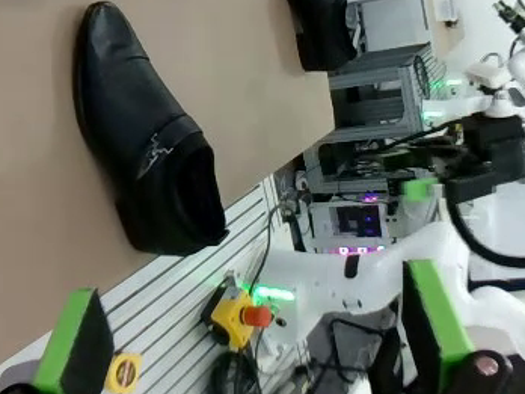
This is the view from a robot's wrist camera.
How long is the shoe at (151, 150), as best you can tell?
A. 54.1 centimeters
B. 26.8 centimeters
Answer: B
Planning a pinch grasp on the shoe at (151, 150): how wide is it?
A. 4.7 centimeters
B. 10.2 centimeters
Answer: B
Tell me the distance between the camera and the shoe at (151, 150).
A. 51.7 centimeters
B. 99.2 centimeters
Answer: A
